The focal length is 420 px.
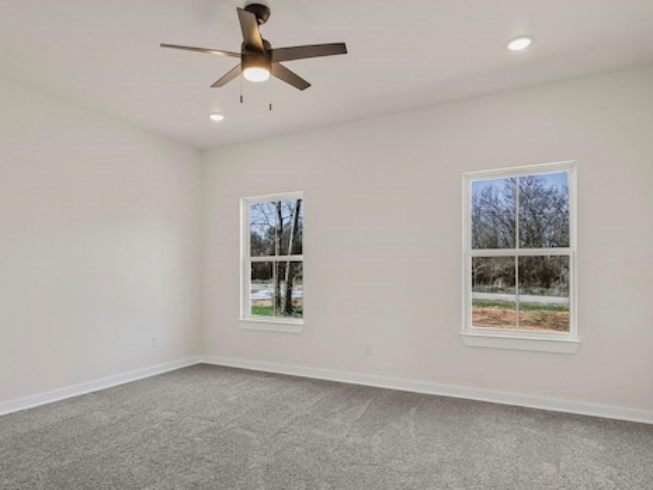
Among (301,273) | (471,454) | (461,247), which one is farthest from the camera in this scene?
(301,273)

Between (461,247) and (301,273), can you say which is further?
(301,273)

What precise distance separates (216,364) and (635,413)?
13.5ft

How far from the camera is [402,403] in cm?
365

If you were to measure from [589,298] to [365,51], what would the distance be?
2.60m

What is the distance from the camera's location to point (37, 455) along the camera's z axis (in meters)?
2.43

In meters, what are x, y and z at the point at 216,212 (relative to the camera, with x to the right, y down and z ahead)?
(-1.41, -0.40, 5.29)

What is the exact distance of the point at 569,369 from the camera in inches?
139

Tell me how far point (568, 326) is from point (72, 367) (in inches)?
173

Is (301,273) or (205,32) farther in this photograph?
(301,273)

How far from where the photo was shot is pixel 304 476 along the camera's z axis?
2.28 metres

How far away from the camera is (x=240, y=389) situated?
3.99 m

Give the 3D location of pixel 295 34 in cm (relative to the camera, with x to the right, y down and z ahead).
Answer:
(-22, -139, 286)

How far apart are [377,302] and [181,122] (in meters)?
2.78

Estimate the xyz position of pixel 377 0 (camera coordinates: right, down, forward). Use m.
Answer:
(0.28, -1.42, 2.56)

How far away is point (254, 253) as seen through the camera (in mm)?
5206

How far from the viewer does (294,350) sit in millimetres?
4699

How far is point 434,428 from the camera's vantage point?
3066 millimetres

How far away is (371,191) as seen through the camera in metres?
4.39

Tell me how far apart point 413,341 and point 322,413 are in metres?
1.22

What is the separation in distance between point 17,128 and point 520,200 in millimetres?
4360

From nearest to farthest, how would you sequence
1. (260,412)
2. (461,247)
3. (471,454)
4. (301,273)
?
(471,454)
(260,412)
(461,247)
(301,273)

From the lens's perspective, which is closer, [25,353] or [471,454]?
[471,454]
